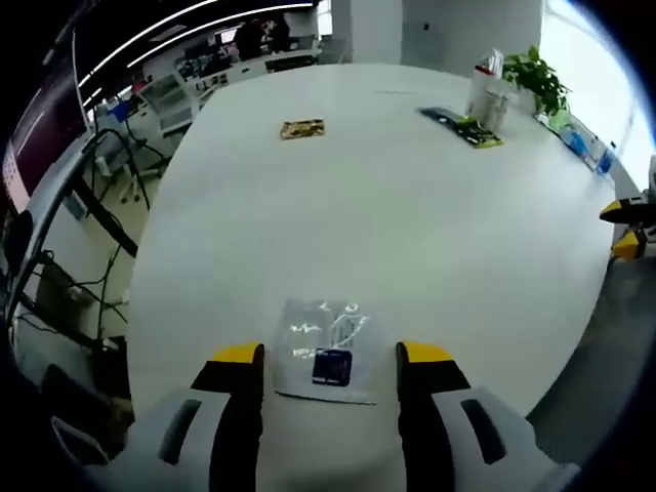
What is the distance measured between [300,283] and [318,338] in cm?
4.1

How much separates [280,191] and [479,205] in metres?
0.20

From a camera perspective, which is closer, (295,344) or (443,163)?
(295,344)

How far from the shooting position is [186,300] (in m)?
0.14

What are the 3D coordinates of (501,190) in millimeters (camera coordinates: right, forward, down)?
(208, 199, -69)

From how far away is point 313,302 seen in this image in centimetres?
13.9

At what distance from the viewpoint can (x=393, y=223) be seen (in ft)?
0.57

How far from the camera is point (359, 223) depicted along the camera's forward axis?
6.92 inches

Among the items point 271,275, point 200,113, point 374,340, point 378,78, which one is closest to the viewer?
point 374,340

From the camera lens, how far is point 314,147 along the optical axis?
0.25 metres

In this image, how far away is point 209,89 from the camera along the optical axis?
1210 mm

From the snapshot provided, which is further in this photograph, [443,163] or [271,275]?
[443,163]

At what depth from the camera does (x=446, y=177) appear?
8.25 inches

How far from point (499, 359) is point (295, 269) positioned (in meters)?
0.17

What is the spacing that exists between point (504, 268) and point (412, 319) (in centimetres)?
10.2

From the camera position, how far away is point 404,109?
335 mm

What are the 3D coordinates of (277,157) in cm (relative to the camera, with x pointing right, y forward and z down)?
(-6.6, 24.3, -10.8)
